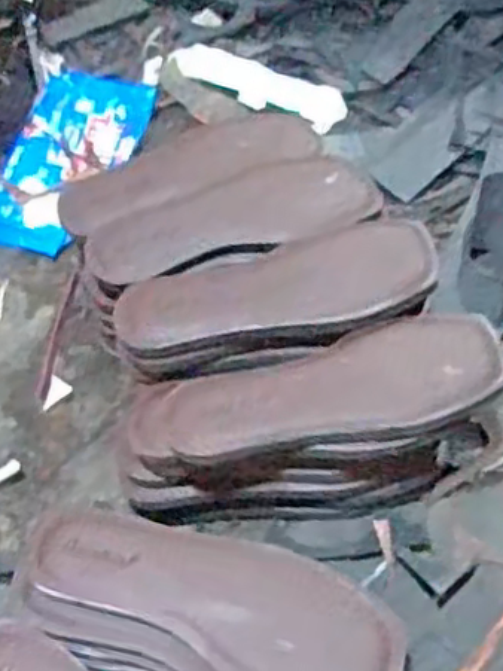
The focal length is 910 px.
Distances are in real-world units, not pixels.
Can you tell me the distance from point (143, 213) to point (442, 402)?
0.281m

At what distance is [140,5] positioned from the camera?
3.483 ft

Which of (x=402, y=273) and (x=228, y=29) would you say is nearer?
(x=402, y=273)

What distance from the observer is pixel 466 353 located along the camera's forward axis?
2.062ft

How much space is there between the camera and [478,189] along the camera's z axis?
2.864 feet

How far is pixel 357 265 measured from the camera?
674 millimetres

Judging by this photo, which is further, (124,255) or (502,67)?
(502,67)

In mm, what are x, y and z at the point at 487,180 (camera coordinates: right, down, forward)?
(222, -146, 876)

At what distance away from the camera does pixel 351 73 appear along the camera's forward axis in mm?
971

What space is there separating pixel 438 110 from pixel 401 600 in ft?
1.665

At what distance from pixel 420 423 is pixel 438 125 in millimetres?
402

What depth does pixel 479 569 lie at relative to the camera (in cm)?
64.6

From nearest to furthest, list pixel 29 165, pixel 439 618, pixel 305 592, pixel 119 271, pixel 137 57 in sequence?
pixel 305 592 → pixel 439 618 → pixel 119 271 → pixel 29 165 → pixel 137 57

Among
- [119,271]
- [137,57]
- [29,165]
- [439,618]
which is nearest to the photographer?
[439,618]

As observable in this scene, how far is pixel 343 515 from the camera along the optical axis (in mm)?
664

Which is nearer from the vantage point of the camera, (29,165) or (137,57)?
(29,165)

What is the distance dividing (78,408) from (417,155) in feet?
1.368

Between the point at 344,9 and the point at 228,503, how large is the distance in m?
0.605

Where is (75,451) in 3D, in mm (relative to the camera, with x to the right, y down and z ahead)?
(-144, 95, 736)

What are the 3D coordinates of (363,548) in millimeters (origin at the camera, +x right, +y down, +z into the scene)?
(81, 154, 659)

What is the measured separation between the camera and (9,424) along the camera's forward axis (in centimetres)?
75.4

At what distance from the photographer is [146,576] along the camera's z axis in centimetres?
56.6

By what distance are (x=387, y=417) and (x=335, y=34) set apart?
1.742 ft
